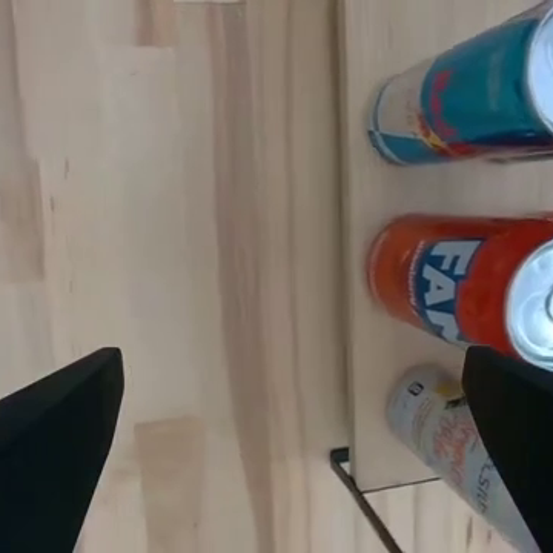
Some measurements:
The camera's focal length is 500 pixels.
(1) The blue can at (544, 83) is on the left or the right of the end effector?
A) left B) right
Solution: B
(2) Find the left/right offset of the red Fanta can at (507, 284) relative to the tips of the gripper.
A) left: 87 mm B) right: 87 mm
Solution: B
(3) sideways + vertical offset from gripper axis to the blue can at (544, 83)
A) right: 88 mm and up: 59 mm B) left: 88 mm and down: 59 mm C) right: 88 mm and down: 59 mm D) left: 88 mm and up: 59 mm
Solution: A
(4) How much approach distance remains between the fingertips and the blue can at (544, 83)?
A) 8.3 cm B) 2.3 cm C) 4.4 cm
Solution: A
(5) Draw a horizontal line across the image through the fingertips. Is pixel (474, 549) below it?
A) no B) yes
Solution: B
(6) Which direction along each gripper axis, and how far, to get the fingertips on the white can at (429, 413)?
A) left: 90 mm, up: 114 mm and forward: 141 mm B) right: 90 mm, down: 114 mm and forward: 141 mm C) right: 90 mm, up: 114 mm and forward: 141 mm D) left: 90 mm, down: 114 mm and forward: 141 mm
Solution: B
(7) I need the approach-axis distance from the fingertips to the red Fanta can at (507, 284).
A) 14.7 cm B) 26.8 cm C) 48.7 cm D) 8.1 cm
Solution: D
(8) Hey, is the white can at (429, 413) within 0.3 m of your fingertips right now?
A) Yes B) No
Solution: A
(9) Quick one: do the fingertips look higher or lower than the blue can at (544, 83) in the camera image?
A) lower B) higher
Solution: A
